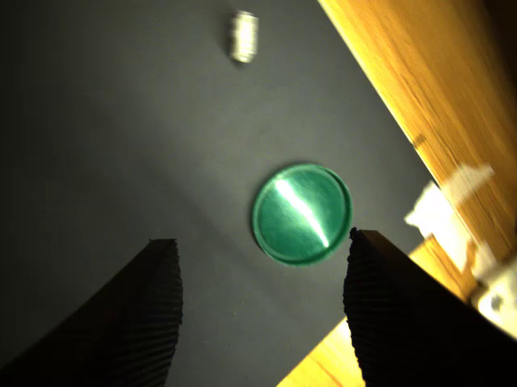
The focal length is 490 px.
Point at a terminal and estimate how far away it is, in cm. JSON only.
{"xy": [243, 36], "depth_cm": 28.2}
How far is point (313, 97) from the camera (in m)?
0.318
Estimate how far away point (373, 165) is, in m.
0.338
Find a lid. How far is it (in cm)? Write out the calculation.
Location: (300, 213)
Opposite edges: (250, 214), (352, 214)
Apparent span = 352 − 250 = 102 px
Physical span ≈ 7.0 cm
Depth = focal length × physical span ÷ apparent span = 490 × 7.0 ÷ 102 = 33.6 cm
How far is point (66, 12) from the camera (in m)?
0.276
